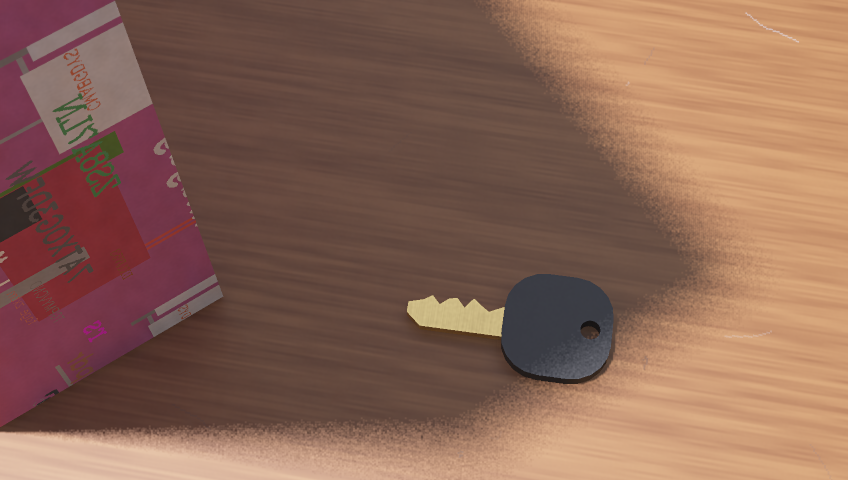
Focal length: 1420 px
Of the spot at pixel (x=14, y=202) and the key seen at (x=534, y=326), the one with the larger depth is the key seen at (x=534, y=326).
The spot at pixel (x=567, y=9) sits 0.32 m from the camera.
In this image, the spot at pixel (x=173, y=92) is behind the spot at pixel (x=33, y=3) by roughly 0.13 m.
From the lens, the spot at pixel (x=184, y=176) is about 0.30 m away.
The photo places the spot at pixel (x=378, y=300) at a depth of 0.29 m.
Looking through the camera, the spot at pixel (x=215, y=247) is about 0.30 m away.
